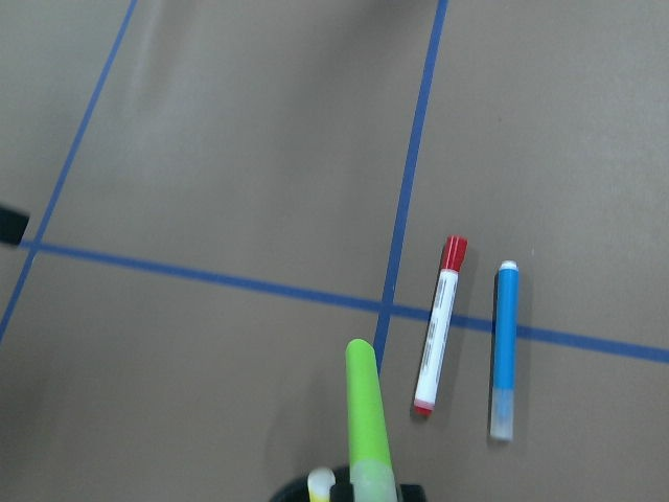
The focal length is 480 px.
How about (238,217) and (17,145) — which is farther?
(17,145)

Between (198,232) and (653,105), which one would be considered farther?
(198,232)

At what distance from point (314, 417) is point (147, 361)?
173mm

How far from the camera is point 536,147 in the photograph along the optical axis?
1.387 feet

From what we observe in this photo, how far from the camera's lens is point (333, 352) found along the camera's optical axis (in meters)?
0.41

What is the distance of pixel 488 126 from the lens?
44.1 centimetres

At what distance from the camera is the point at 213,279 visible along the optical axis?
1.529 ft

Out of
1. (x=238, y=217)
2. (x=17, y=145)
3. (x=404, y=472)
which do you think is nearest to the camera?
(x=404, y=472)

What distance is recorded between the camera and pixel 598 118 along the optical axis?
41.6 cm

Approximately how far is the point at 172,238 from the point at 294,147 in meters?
0.15

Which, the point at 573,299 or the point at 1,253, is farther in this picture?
the point at 1,253

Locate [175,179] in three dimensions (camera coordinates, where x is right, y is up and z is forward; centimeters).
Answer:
(-17.1, 7.5, 51.5)

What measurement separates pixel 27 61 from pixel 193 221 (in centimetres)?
37.5

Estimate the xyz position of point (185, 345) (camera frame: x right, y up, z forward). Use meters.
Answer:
(-0.140, -0.090, 0.452)

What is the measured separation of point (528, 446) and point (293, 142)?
342mm

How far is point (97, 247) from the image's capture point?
51.4 centimetres

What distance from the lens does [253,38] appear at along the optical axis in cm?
54.7

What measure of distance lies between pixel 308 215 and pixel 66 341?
27.9cm

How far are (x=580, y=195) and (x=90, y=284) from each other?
1.566 feet

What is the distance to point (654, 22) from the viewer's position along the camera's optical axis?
429 millimetres

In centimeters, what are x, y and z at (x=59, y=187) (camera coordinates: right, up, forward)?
(-31.8, 7.1, 55.5)

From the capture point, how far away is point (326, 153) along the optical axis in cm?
47.7

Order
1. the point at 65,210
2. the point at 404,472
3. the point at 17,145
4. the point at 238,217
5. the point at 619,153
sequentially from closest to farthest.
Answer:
the point at 404,472
the point at 619,153
the point at 238,217
the point at 65,210
the point at 17,145
